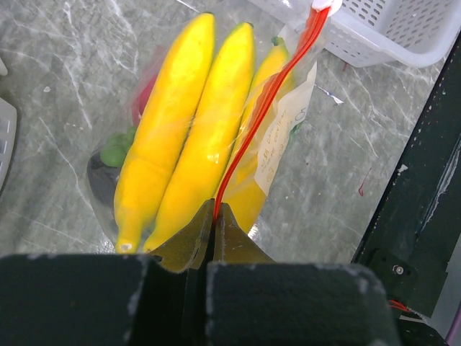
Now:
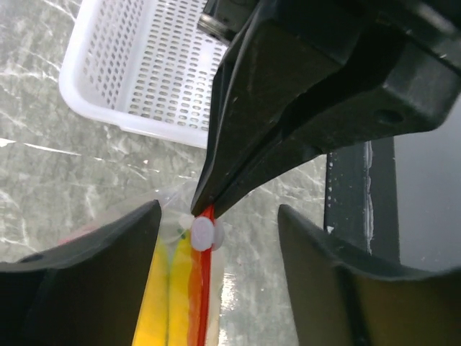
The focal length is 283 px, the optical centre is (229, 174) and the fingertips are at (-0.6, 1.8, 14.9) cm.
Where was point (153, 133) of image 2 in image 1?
out of view
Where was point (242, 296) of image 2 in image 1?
[299, 191]
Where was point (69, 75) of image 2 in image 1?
out of view
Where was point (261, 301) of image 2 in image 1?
[314, 203]
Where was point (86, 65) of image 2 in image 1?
out of view
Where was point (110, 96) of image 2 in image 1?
out of view
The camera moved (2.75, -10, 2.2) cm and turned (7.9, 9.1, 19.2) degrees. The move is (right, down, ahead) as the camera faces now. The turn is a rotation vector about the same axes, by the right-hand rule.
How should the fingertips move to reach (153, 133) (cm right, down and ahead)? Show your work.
In image 1: out of view, so can't triangulate
Depth by eye ≈ 26.3 cm
Right of the camera = (x - centre x) · depth / focal length = (153 - 229) · 26.3 / 283 = -7.1 cm
Down from the camera = (y - centre y) · depth / focal length = (133 - 174) · 26.3 / 283 = -3.8 cm
From the fingertips = (right, down, depth) - fingertips = (-7.1, -3.8, 26.3) - (-0.6, 1.8, 14.9) = (-6.5, -5.6, 11.4) cm
Would the fingertips close on that exact spot? no
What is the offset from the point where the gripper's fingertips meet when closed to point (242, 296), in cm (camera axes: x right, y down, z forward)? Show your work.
In image 1: (299, 191)
Lens distortion: small
With the camera's turn undone = (299, 191) rotated by (-7.9, -9.1, -19.2) degrees = (262, 213)
Disparity in y = 213 - 296 = -83 px
Pixels from centre = 213 - 174 = 39 px
Depth = (focal length · move down - pixels from centre · move ahead) / disparity = (283 · (-10) - 39 · 2.2) / (-83) = (-2830 - 85.8) / (-83) = -2915.8 / (-83) = 35.1 cm
Right of the camera = (x - centre x) · depth / focal length = (242 - 229) · 35.1 / 283 = 1.6 cm
Down from the camera = (y - centre y) · depth / focal length = (296 - 174) · 35.1 / 283 = 15.1 cm
From the fingertips = (right, down, depth) - fingertips = (1.6, 15.1, 35.1) - (-0.6, 1.8, 14.9) = (2.2, 13.3, 20.2) cm
Would the fingertips close on that exact spot? no
